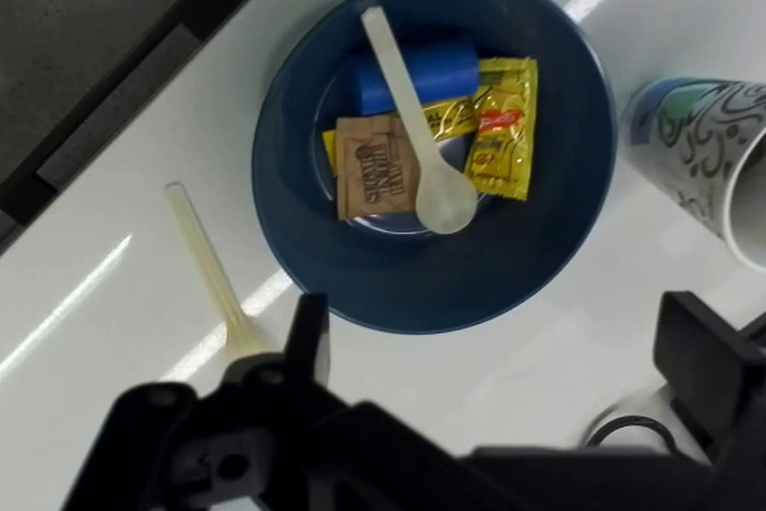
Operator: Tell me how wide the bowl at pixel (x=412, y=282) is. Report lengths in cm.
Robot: About 17.1 cm.
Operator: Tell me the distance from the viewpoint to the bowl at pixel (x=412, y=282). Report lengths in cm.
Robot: The camera is 34.4 cm from the bowl at pixel (x=412, y=282).
